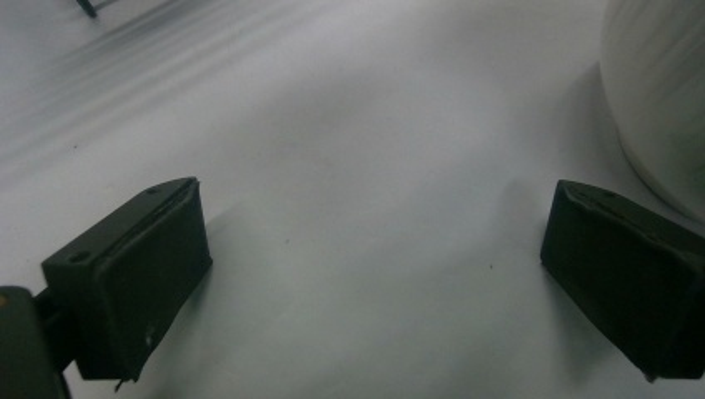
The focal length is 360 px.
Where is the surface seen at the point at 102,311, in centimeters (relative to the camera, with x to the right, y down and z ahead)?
(-3.9, 1.7, 5.6)

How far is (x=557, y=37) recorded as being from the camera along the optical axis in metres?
0.133

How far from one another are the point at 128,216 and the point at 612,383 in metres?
0.117

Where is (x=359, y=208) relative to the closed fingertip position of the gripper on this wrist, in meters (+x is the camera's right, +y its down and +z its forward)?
(-0.008, 0.001, -0.005)

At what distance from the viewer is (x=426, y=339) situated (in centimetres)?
9.2

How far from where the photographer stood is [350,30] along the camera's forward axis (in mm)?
134

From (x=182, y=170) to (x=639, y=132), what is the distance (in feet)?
0.403

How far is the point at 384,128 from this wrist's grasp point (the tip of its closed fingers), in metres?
0.025

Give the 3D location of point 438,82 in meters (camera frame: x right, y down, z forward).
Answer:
(0.030, -0.041, 0.125)

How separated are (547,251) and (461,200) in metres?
0.027

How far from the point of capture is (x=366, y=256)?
3.95 inches

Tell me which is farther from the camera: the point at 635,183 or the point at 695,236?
the point at 635,183

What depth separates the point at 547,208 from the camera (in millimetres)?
107

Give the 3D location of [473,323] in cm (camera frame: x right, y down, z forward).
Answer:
(3.1, 3.2, 9.4)

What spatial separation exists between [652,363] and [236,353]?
0.087 m

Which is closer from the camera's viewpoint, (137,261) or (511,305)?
(137,261)

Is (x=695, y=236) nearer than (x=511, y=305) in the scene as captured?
Yes

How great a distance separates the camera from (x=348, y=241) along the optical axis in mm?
102

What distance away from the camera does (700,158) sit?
7.2 centimetres

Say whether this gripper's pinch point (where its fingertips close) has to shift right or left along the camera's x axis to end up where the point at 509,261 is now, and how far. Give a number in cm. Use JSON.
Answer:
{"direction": "right", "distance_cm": 3.4}

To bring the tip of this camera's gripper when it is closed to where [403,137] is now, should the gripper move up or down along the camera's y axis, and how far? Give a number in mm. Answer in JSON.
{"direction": "up", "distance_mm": 22}

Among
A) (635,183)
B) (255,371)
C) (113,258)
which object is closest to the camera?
(113,258)

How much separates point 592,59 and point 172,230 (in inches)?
5.80

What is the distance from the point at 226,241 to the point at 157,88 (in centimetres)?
6.2

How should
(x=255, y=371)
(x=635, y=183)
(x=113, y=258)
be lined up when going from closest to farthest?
(x=113, y=258), (x=255, y=371), (x=635, y=183)

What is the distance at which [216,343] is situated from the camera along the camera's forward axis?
91 millimetres

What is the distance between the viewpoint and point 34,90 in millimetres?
121
